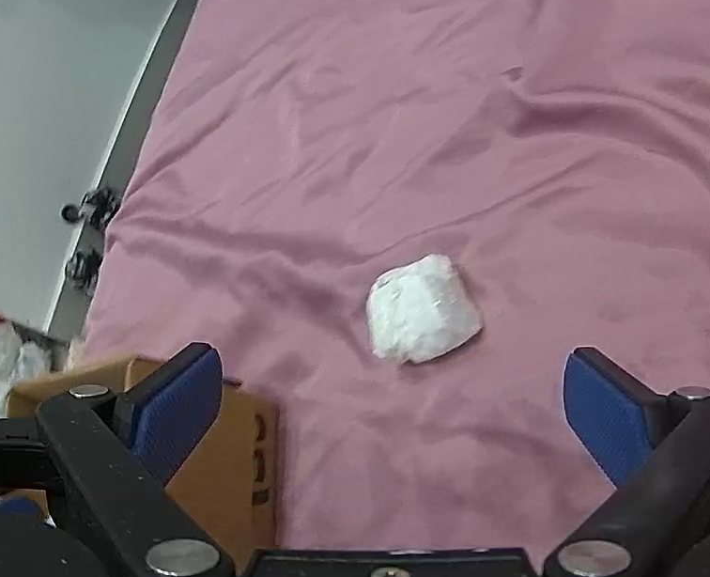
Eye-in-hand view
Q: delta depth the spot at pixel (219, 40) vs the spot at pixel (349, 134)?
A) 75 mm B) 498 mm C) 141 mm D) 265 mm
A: C
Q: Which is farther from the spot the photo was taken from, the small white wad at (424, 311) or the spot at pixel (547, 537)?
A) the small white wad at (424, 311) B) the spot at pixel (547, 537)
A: A
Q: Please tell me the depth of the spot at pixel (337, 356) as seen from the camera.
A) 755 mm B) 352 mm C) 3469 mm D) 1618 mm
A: B
